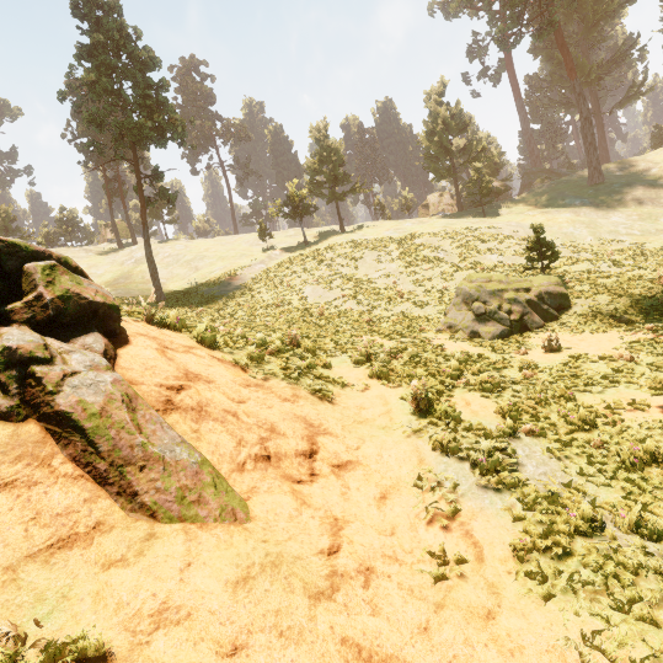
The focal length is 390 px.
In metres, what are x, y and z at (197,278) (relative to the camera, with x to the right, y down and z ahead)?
(-13.41, -5.37, 39.45)

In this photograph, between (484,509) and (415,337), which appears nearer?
(484,509)

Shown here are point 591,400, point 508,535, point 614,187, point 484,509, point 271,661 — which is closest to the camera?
point 271,661

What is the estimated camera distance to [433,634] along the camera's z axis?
16.9ft

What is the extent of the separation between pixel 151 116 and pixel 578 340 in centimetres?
3360

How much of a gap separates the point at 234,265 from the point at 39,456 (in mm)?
36399

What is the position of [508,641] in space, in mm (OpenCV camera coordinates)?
(2242, 3907, 5115)

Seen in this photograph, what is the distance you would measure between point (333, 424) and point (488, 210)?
44.7m

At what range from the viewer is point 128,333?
864 cm

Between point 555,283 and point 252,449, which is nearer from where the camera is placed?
point 252,449

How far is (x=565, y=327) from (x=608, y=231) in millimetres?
22910

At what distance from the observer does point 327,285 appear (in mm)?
28841

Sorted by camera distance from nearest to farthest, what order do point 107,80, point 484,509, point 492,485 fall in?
point 484,509
point 492,485
point 107,80

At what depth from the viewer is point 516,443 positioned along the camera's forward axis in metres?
8.80

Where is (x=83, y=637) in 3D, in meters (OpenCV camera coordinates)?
(-2.41, 2.96, 4.00)

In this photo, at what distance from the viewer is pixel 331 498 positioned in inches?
279

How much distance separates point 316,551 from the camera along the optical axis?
5.80 m

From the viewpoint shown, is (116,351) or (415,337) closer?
(116,351)

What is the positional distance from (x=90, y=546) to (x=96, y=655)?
142cm

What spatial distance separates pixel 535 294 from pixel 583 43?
2749 inches

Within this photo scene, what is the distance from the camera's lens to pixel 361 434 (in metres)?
9.12

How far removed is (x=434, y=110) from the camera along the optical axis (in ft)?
154

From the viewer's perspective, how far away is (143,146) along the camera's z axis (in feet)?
111
